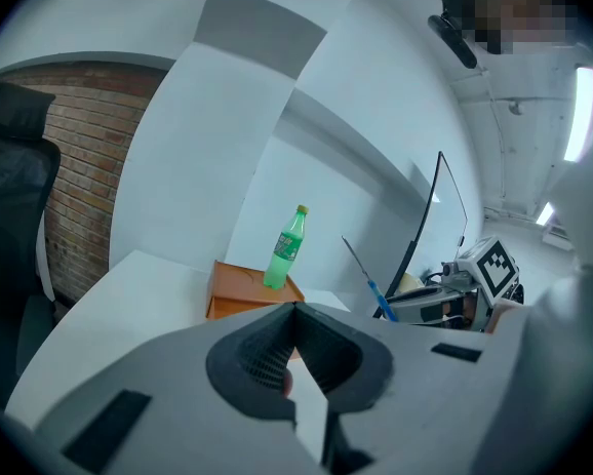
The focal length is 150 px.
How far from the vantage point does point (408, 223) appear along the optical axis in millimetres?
1100

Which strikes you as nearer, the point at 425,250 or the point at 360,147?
the point at 360,147

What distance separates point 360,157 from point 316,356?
35.66 inches

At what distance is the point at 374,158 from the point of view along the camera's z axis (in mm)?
701

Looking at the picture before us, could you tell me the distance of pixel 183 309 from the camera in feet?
0.908

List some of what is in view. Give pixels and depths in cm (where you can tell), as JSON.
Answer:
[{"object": "box", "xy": [239, 290], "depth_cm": 34.1}, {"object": "monitor", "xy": [425, 236], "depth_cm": 73.8}, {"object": "held scissors", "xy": [372, 284]}]

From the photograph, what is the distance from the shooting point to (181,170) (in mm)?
353

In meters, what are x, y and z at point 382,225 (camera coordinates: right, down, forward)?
(0.579, -0.079, 0.974)

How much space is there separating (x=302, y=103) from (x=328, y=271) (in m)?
0.859

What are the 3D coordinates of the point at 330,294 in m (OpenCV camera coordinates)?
(0.158, 0.264, 0.683)

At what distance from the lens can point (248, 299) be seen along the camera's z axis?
32.9 cm

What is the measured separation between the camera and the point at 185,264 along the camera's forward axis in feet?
1.395

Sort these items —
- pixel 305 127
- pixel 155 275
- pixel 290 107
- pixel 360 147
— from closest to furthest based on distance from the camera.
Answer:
pixel 155 275 → pixel 290 107 → pixel 305 127 → pixel 360 147

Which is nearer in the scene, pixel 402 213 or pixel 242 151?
pixel 242 151

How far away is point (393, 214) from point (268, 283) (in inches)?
39.50

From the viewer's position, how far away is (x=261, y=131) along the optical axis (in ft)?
1.323

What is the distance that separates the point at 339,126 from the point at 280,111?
0.953ft

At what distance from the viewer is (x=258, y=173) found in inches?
23.32
